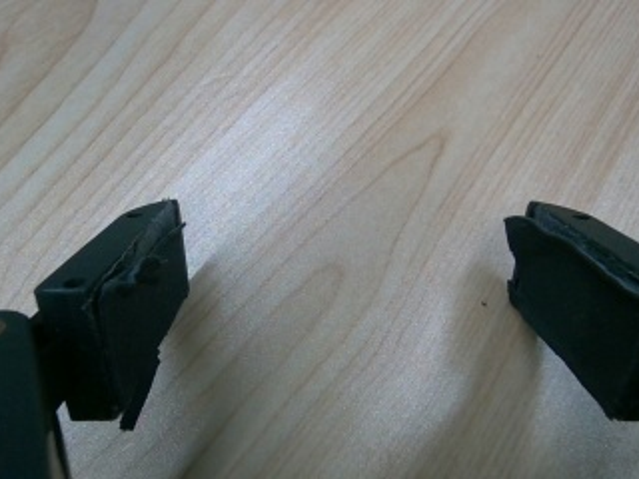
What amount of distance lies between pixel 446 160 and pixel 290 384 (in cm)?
7.0

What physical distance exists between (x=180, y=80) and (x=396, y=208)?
0.074 meters

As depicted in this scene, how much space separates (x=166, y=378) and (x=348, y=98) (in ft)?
0.288

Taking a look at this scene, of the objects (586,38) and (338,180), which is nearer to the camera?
(338,180)

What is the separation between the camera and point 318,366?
94 millimetres

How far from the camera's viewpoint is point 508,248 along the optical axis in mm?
105

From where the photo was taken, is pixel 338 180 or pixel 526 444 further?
pixel 338 180

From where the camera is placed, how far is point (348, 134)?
0.120 metres

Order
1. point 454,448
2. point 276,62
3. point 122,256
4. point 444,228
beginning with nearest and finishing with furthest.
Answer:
point 122,256 < point 454,448 < point 444,228 < point 276,62

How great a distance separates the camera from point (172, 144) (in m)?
0.118

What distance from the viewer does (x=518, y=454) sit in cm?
8.6

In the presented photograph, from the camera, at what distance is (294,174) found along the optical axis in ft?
0.375

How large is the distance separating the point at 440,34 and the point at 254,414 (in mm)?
122

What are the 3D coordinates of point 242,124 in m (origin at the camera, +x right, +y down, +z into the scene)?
(-0.021, -0.032, 0.121)

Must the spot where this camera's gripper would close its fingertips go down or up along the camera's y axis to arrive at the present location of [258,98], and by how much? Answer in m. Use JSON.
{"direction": "up", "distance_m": 0.043}

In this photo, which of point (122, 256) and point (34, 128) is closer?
point (122, 256)

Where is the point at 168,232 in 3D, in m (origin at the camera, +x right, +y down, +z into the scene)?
(-0.026, -0.001, 0.074)

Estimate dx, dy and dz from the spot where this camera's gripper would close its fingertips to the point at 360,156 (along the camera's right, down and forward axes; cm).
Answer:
(0.1, -2.4, 0.5)

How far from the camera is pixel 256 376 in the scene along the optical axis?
0.093 meters

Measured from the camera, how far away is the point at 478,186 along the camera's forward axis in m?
0.113

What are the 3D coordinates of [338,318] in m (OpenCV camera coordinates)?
(0.004, 0.018, 0.098)

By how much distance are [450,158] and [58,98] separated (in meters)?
0.113

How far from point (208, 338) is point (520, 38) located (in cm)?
12.9

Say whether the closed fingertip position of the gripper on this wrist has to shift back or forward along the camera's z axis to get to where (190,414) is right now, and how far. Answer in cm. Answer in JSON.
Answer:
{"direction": "back", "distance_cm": 2.2}

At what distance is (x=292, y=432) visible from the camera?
0.288 ft

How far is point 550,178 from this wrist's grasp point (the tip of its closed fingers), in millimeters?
54

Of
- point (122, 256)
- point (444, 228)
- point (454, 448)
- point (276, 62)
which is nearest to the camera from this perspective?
point (122, 256)
